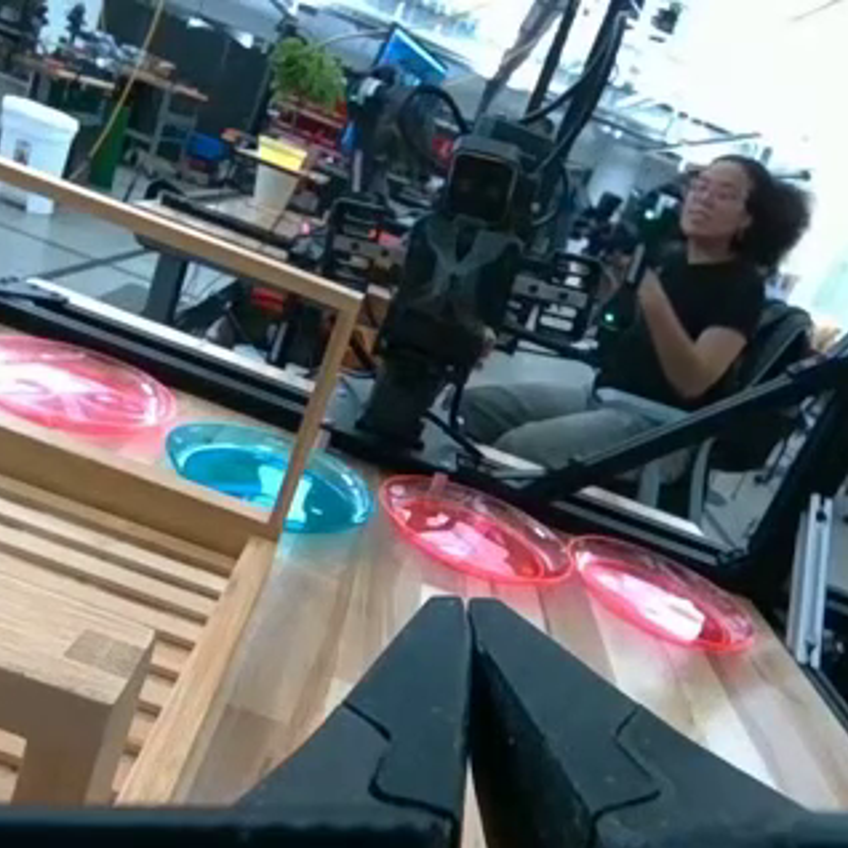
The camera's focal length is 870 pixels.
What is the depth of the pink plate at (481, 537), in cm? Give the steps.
Physical size: about 15.9 cm
Edge pixels: (379, 491), (566, 574)
Size in pixels = sqrt((566 - 379)^2 + (574 - 491)^2) = 205 px
Depth = focal length * physical size / size in pixels = 870 * 15.9 / 205 = 67.5 cm
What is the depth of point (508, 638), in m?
0.091
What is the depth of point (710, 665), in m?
0.624
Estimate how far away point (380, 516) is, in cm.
66.1
